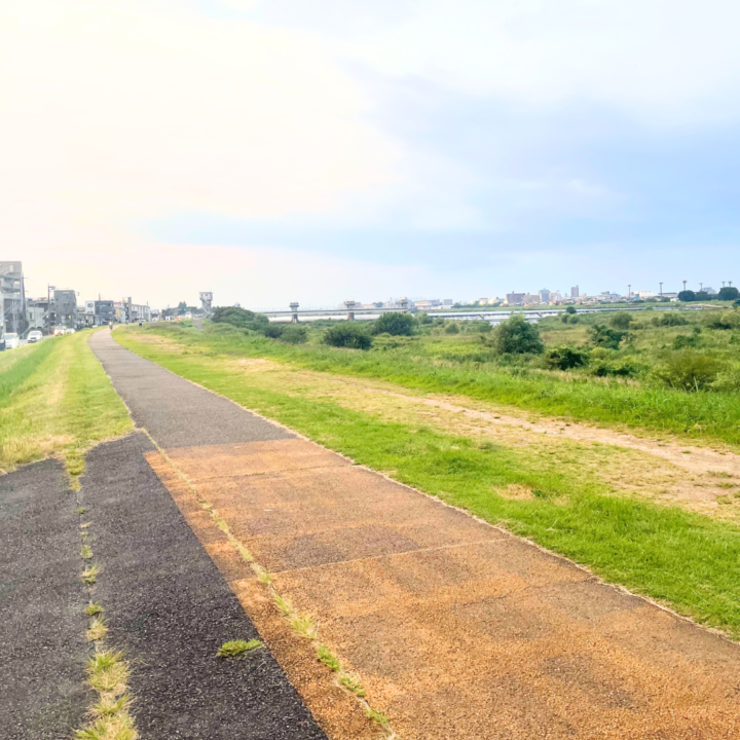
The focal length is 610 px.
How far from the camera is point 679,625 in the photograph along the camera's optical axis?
417 cm

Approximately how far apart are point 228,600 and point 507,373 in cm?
1663

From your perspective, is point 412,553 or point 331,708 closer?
point 331,708

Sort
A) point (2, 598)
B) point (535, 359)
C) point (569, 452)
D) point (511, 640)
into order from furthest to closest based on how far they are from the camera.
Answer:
1. point (535, 359)
2. point (569, 452)
3. point (2, 598)
4. point (511, 640)

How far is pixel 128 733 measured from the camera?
10.3 feet

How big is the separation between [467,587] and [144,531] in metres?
3.28

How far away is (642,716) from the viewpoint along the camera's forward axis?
10.5 ft

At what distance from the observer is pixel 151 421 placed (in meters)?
12.5

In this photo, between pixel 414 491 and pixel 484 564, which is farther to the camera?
pixel 414 491

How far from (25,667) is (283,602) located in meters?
1.66

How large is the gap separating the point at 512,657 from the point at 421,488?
379 centimetres

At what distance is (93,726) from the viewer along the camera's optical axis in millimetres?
3215

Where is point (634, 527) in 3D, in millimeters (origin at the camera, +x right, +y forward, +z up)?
(2621, 6074, -1563)

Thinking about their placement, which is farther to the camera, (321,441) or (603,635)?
(321,441)

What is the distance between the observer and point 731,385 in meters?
14.9

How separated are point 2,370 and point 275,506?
37395 mm

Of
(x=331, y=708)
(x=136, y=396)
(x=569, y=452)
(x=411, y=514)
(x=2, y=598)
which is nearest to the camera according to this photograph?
(x=331, y=708)

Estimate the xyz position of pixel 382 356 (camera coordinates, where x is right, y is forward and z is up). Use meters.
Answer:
(0.63, 29.92, 0.68)

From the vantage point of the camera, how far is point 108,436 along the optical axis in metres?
11.1

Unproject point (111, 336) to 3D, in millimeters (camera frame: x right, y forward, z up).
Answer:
(-27792, 65938, 3591)

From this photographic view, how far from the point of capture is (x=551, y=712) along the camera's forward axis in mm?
3229

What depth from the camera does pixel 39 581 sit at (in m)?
5.07

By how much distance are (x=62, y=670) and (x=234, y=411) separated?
10.2 m
